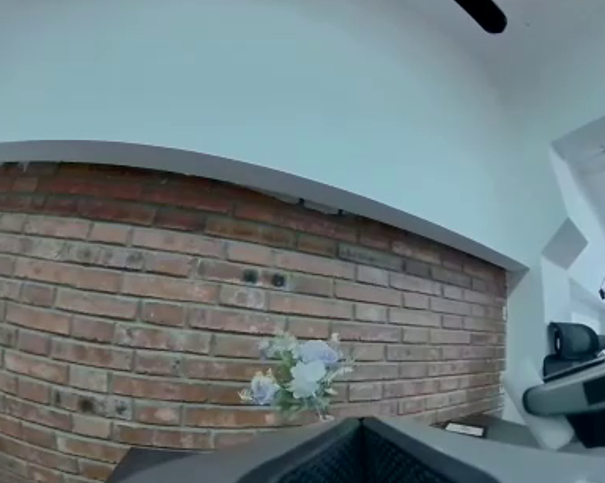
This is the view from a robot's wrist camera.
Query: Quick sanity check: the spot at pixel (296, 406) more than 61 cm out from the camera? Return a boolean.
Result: False
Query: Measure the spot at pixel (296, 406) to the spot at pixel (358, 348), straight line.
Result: Around 27.1 cm.
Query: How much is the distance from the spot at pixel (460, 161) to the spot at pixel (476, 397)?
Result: Around 91.6 cm.
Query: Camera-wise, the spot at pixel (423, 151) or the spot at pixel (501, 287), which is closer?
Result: The spot at pixel (423, 151).
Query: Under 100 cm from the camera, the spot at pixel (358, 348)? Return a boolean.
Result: True
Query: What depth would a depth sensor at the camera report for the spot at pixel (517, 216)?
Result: Around 78.7 cm.
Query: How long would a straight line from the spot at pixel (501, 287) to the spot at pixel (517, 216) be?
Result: Around 33.3 cm.
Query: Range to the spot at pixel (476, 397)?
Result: Around 62.4 cm.
